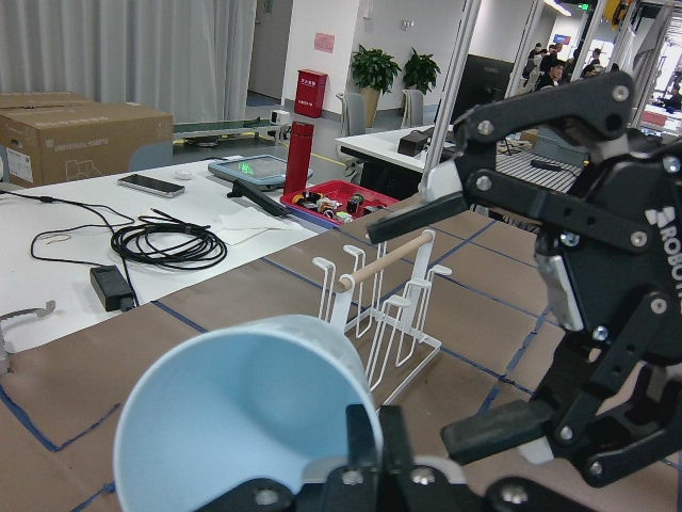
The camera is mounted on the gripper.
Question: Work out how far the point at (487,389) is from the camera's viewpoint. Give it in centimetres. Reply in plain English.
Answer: Relative to the camera, the point at (487,389) sits at a depth of 70.2 cm.

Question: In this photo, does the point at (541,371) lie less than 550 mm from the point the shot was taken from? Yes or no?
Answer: no

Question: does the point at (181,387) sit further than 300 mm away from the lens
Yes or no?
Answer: no

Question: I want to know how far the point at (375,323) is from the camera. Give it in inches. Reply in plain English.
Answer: From the viewpoint of this photo, the point at (375,323) is 31.5 in away.

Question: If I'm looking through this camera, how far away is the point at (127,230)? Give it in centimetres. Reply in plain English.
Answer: Seen from the camera, the point at (127,230) lies at a depth of 107.5 cm.

